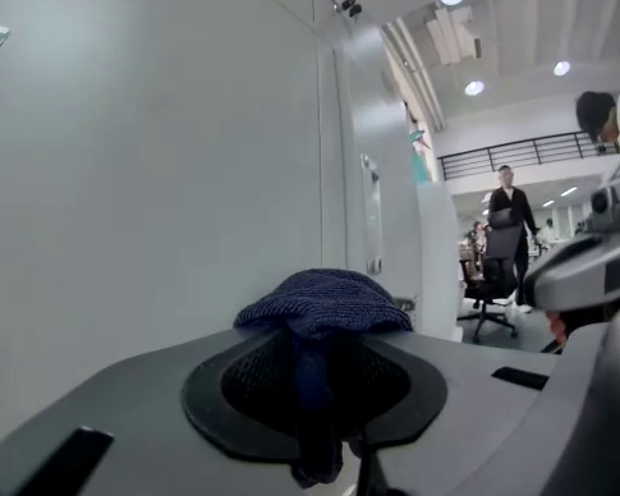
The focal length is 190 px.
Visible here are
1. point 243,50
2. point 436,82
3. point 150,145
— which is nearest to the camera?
point 150,145

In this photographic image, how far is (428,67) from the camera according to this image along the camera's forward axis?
9.084 feet

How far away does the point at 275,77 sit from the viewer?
103 millimetres

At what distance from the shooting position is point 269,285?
104 mm

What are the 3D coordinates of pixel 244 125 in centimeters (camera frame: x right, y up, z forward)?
(-3.6, 6.7, 9.0)

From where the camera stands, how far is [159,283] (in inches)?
2.55

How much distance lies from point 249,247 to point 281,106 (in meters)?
0.097

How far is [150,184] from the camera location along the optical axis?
6.0cm

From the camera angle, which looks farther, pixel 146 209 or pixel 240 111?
pixel 240 111

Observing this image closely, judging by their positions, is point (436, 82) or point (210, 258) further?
point (436, 82)

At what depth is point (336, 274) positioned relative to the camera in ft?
0.380

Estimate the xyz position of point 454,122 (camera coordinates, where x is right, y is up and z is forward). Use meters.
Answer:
(4.098, 3.384, 3.990)

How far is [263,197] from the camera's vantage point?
0.101m

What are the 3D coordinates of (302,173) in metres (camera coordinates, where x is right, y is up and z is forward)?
(-0.005, 0.050, 0.123)

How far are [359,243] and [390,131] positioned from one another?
23.4 centimetres

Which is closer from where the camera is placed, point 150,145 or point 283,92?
point 150,145

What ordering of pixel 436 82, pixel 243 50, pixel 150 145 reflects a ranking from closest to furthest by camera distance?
pixel 150 145, pixel 243 50, pixel 436 82

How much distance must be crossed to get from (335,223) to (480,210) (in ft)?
20.153

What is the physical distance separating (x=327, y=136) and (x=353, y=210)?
0.222 feet

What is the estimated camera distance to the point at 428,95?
11.237ft

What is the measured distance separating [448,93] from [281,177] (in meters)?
6.071

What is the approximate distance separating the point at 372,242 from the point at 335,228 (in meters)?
0.061

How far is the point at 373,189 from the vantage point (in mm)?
201
